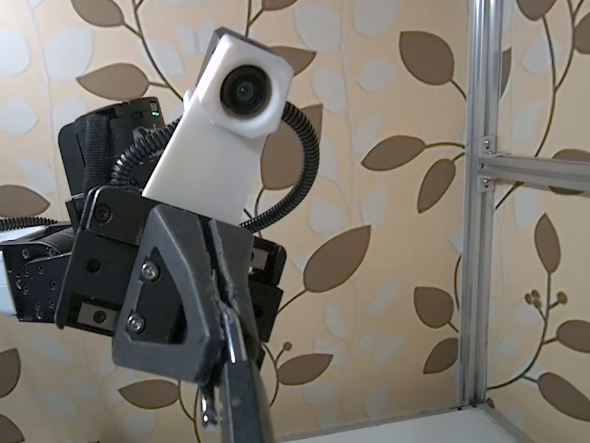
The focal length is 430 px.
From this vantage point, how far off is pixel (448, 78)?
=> 0.822 meters.
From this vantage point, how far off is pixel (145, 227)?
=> 0.175 meters.
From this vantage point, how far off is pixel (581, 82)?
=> 0.687 meters.
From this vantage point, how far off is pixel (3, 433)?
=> 0.683 meters.
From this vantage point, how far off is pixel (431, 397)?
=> 0.941 meters.
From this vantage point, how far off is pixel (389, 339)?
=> 0.887 meters.
